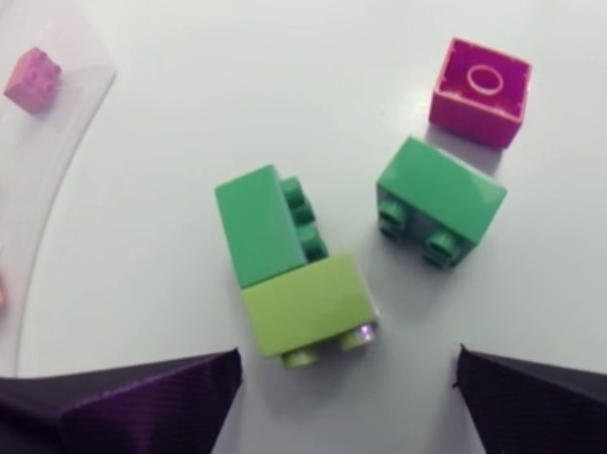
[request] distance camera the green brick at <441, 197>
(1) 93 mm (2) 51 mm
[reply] 1
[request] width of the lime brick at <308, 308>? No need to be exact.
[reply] 20 mm.
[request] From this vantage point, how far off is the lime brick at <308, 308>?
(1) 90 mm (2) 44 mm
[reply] 1
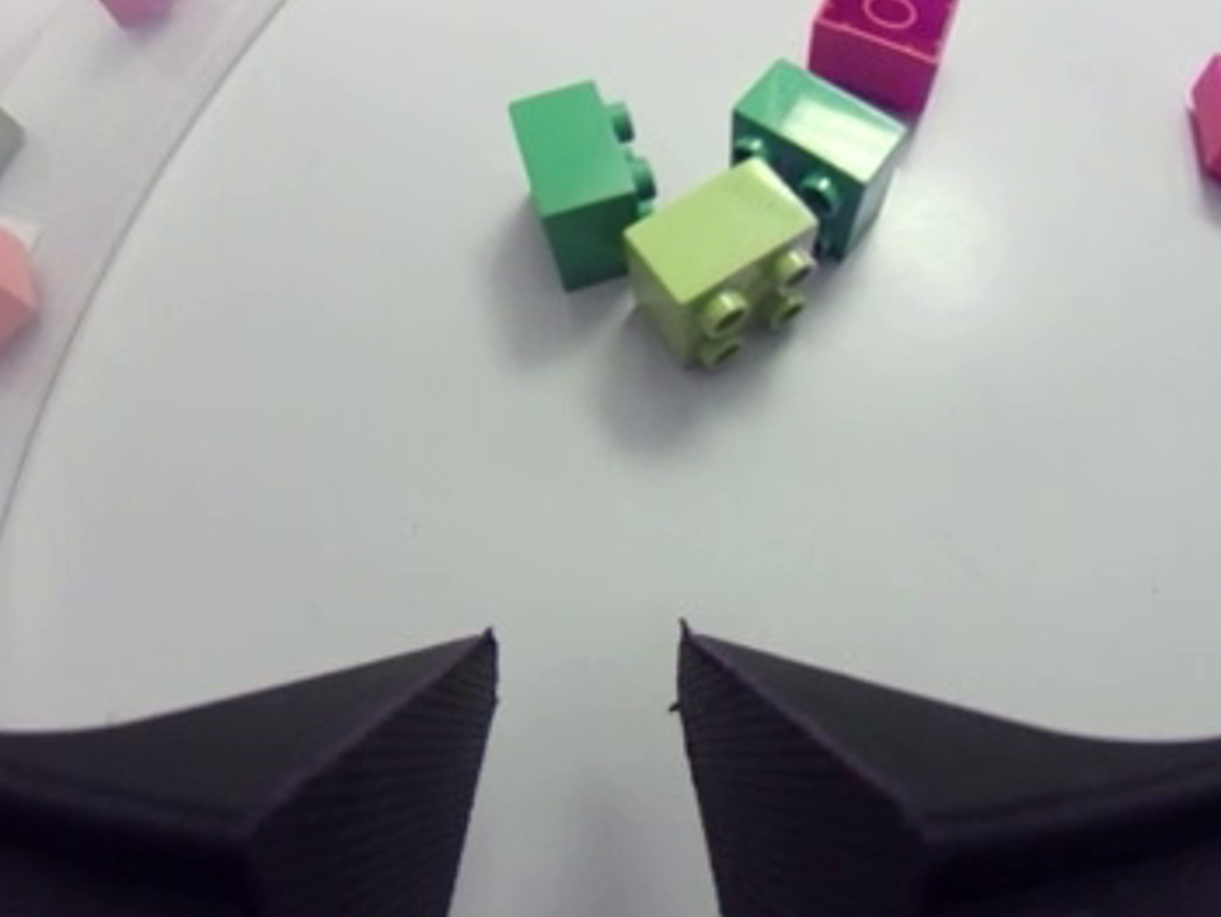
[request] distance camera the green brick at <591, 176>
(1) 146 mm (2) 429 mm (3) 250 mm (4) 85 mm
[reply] 1
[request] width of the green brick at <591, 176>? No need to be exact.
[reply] 22 mm.
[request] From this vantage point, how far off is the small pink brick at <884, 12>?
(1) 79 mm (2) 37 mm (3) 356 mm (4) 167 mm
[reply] 4
